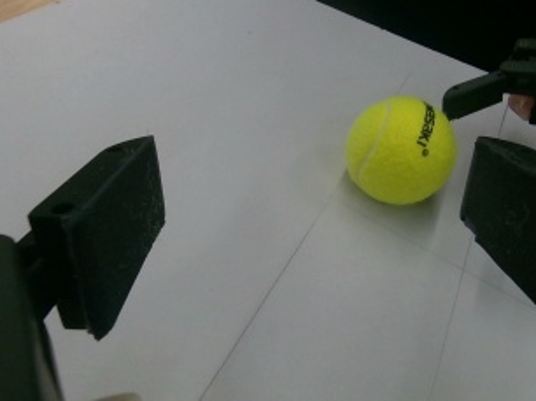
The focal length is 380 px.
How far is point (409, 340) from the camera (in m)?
0.197
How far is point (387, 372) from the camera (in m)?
0.185
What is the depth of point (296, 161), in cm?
26.4
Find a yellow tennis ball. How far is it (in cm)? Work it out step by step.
Position in the image: (402, 153)
Endpoints: (345, 149), (456, 149)
Apparent span = 456 - 345 = 111 px
Real span: about 6.3 cm
Distance from the camera = focal length * real span / apparent span = 380 * 6.3 / 111 = 21.6 cm
